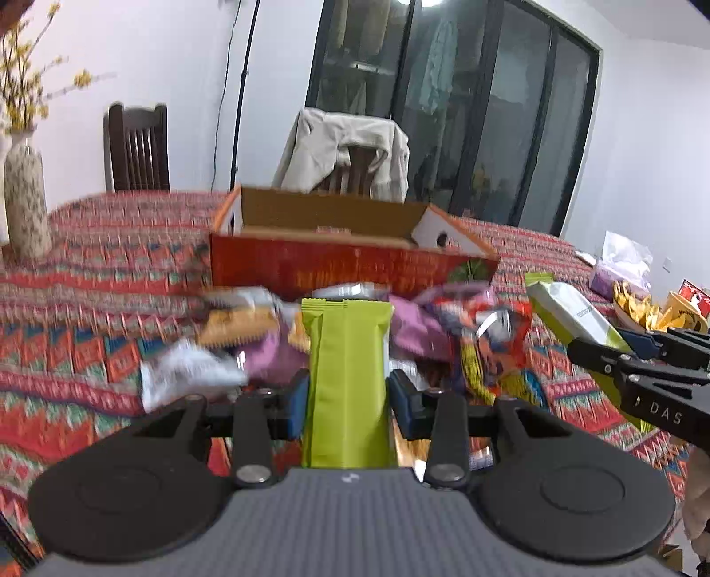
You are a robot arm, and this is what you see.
Operator: Please report the distance between the lens and the spot at pixel (143, 306). Reply in plain English.
Robot: 0.28 m.
Operator: Looking at this photo, would you say the spot at pixel (585, 420) is nearer to the camera than the spot at pixel (623, 295)? (yes/no)
Robot: yes
Operator: I'm trying to tell which is farther from the camera, the spot at pixel (217, 164) or the spot at pixel (338, 168). Reply in plain English.
Robot: It's the spot at pixel (217, 164).
Operator: If I'm looking through this camera, how far away is the spot at pixel (518, 193)? Reply in plain English.
Robot: Maybe 2.28 m.
Operator: What's the depth of the spot at pixel (565, 137) in this frame? Reply in plain English.
Robot: 2.12 m.
